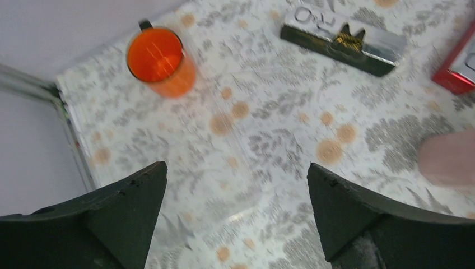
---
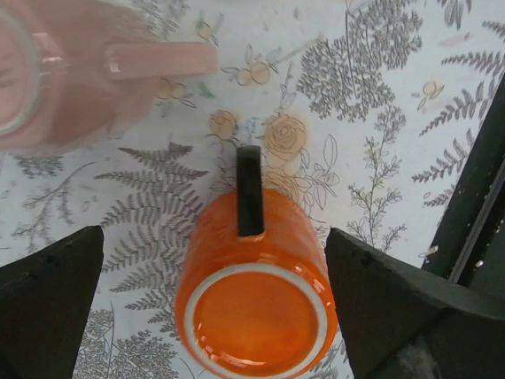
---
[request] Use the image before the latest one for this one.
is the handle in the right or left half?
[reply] Left.
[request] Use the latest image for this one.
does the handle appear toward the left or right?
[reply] Left.
